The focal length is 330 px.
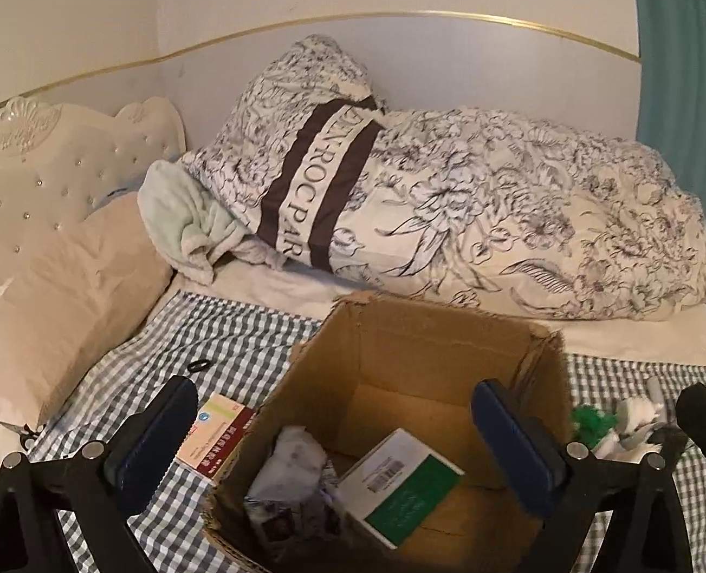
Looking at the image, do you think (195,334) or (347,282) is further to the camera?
(347,282)

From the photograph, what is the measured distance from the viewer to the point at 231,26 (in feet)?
3.375

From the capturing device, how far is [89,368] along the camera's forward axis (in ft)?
1.237

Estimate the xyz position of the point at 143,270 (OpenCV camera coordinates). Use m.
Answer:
(-0.398, -0.030, 0.548)

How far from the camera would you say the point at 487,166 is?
0.531 meters

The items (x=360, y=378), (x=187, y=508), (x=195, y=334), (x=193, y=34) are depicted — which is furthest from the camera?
(x=193, y=34)

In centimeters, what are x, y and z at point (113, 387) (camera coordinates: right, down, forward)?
(-35.2, 15.2, 38.6)

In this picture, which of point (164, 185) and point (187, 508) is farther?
point (164, 185)

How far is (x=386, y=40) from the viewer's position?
3.085ft

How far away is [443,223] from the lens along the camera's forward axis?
485 millimetres

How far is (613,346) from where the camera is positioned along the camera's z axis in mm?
432

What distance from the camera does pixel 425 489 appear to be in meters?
0.233

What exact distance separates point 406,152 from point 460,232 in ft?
0.556

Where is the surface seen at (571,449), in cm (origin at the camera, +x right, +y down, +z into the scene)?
(5.9, 4.3, 6.7)

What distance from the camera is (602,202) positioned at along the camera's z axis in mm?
540

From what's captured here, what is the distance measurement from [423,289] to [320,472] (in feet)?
1.124

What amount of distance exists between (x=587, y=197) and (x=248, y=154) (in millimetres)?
694

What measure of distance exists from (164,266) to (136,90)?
1.201m

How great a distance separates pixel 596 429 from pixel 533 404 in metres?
0.131

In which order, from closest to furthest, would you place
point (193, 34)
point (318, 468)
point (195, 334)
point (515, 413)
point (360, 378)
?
1. point (515, 413)
2. point (318, 468)
3. point (360, 378)
4. point (195, 334)
5. point (193, 34)

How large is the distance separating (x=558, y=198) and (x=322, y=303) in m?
0.474

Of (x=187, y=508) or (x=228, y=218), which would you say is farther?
(x=228, y=218)

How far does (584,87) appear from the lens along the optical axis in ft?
2.599
